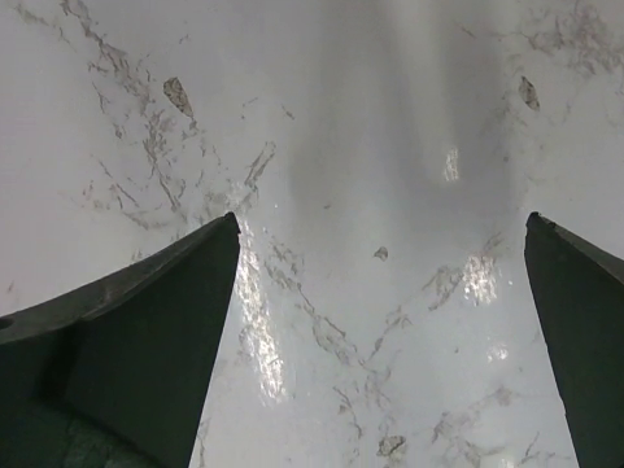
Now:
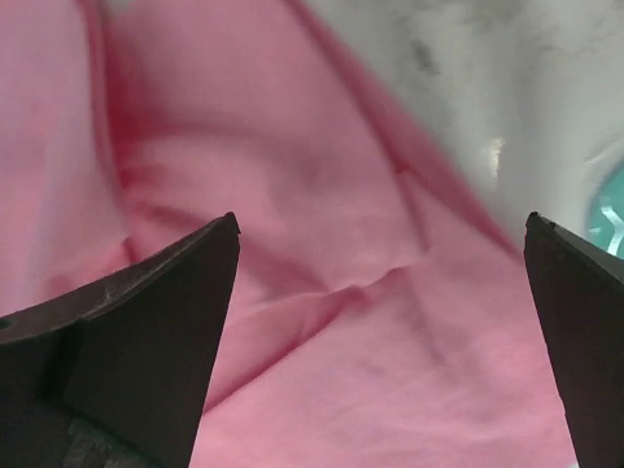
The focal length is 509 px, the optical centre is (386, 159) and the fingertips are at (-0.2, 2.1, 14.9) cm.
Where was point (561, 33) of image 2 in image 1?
out of view
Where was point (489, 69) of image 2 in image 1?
[585, 112]
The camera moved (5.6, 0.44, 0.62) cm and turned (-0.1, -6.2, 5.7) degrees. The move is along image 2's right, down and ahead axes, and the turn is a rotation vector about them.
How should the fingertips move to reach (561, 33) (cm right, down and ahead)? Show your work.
Same point in image 1: out of view, so can't triangulate
Depth by eye: about 16.7 cm
Right of the camera = (x - centre x) * depth / focal length = (561 - 386) * 16.7 / 509 = 5.7 cm
Down from the camera = (y - centre y) * depth / focal length = (33 - 159) * 16.7 / 509 = -4.1 cm
From the fingertips = (right, down, depth) - fingertips = (5.7, -4.1, 16.7) - (-0.2, 2.1, 14.9) = (5.9, -6.2, 1.8) cm
Between the fingers? no
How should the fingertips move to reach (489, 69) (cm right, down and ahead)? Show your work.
Same point in image 1: (585, 112)
Lens distortion: small
Without the rotation = (585, 112) rotated by (0.1, 6.2, -5.7) degrees = (645, 85)
Disparity in x = 645 - 489 = 156 px
Pixels from centre = 645 - 386 = 259 px
Depth = (focal length * move right - pixels from centre * move ahead) / disparity = (509 * 5.6 - 259 * 0.62) / 156 = (2850.4 - 160.58) / 156 = 2689.82 / 156 = 17.2 cm
Right of the camera = (x - centre x) * depth / focal length = (489 - 386) * 17.2 / 509 = 3.5 cm
Down from the camera = (y - centre y) * depth / focal length = (69 - 159) * 17.2 / 509 = -3.0 cm
From the fingertips = (right, down, depth) - fingertips = (3.5, -3.0, 17.2) - (-0.2, 2.1, 14.9) = (3.7, -5.1, 2.3) cm
Between the fingers? no
